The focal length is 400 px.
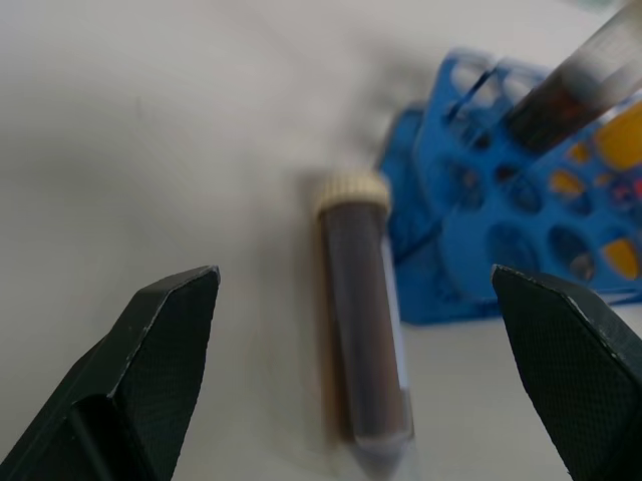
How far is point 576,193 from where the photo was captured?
206mm

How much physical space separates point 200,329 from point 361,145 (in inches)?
6.61

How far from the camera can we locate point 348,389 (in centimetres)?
14.9

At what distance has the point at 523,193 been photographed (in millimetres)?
192

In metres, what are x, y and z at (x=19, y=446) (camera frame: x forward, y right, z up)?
(0.052, -0.040, -0.027)

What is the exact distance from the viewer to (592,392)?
0.211 ft

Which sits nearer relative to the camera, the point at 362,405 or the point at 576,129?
the point at 362,405

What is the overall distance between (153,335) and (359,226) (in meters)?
0.115

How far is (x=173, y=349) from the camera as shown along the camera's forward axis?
0.073m

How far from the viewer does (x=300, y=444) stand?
0.480ft

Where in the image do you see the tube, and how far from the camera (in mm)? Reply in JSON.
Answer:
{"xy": [363, 340], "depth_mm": 153}

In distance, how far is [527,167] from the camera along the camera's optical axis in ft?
0.662

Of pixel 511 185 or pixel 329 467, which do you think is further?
pixel 511 185

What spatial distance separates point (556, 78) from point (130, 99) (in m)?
0.199

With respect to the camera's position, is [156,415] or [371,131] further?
[371,131]

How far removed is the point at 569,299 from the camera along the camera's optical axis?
2.80 inches

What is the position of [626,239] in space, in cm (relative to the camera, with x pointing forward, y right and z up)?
(20.1, 15.7, 0.2)

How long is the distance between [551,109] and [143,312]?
19.6 centimetres
